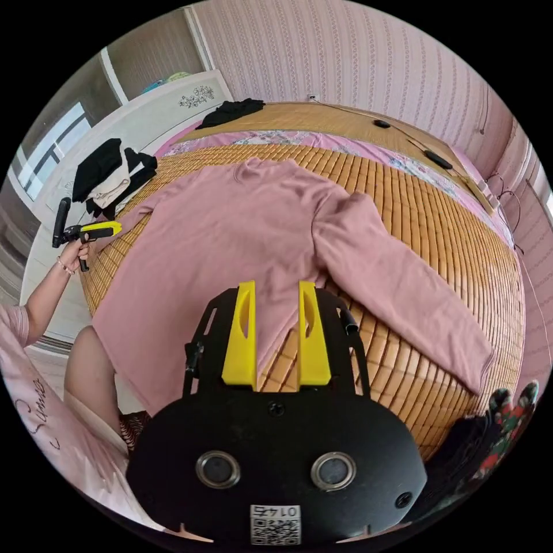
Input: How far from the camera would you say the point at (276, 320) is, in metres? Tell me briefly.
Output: That's 0.225 metres.
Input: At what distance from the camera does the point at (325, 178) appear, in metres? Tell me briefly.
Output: Roughly 0.336 metres.
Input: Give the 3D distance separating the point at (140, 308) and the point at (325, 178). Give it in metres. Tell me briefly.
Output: They're about 0.516 metres apart.
